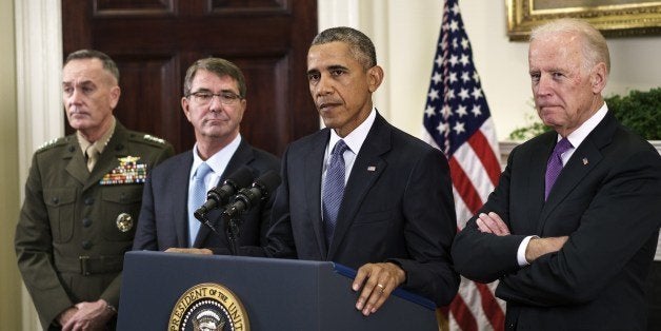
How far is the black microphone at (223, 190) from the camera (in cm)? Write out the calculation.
Edges: (194, 216), (251, 169)
True span parallel to the image plane ~ 20.4 cm
Apparent span = sqrt((251 - 194)**2 + (216 - 169)**2) = 74 px
Focal length ~ 950 px
Depth = focal length * true span / apparent span = 950 * 20.4 / 74 = 261.9 cm
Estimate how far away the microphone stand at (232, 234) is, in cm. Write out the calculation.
Edges: (230, 215), (236, 254)
True span parallel to the image plane ~ 10.5 cm
Apparent span = sqrt((236 - 230)**2 + (254 - 215)**2) = 39 px
Depth = focal length * true span / apparent span = 950 * 10.5 / 39 = 255.8 cm
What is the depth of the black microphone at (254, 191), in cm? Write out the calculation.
Edges: (223, 215), (279, 175)
True span parallel to the image plane ~ 18.5 cm
Apparent span = sqrt((279 - 223)**2 + (215 - 175)**2) = 69 px
Depth = focal length * true span / apparent span = 950 * 18.5 / 69 = 254.7 cm
